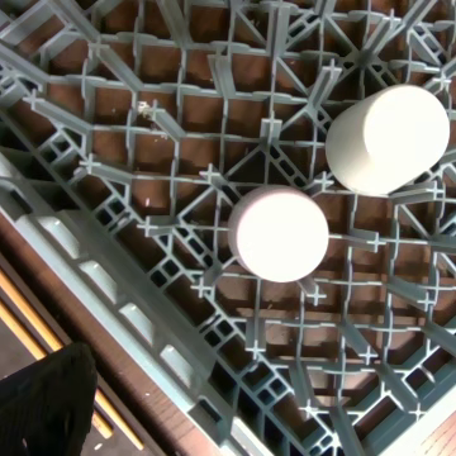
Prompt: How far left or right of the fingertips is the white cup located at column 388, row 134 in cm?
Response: Something like 6.0 centimetres to the right.

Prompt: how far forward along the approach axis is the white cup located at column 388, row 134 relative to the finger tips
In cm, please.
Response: Looks like 18.7 centimetres.

